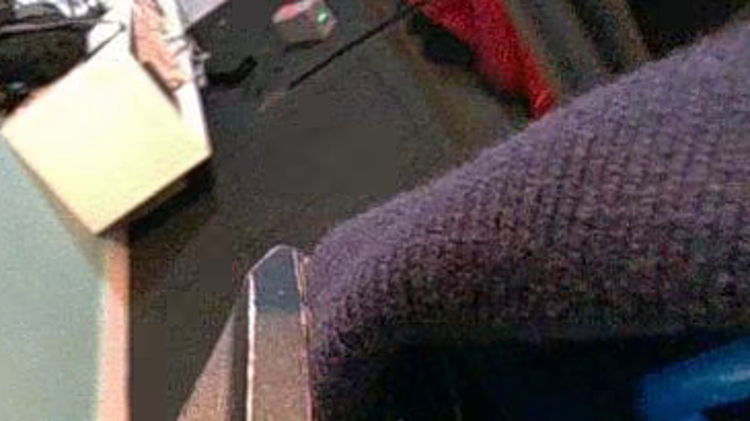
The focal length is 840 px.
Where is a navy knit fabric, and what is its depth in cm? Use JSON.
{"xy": [732, 189], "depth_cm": 5.5}
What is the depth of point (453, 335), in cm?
6.5
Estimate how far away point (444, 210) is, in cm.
6.5
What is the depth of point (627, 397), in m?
0.077
